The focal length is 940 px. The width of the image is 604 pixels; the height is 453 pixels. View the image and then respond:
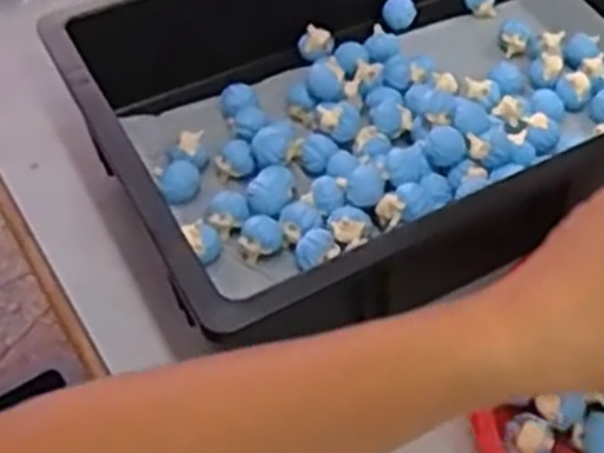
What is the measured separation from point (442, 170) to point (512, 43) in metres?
0.16

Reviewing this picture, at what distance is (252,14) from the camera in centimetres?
74.3

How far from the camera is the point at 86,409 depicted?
14.86 inches

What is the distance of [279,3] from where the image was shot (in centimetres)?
75.0

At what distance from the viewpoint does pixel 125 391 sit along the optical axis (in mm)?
385

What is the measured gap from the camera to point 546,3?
31.67 inches

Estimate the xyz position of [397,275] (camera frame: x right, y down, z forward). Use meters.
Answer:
(0.055, 0.028, 0.534)

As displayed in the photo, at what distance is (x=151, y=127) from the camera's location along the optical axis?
72.1cm

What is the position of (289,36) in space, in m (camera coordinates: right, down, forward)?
(-0.009, -0.155, 0.763)

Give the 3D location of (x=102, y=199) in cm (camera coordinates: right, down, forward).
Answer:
(-13.4, -2.0, 66.7)

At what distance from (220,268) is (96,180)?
4.54 inches

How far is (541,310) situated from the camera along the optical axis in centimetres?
36.5

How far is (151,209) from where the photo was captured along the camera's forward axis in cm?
54.0

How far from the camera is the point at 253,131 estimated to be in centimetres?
66.2
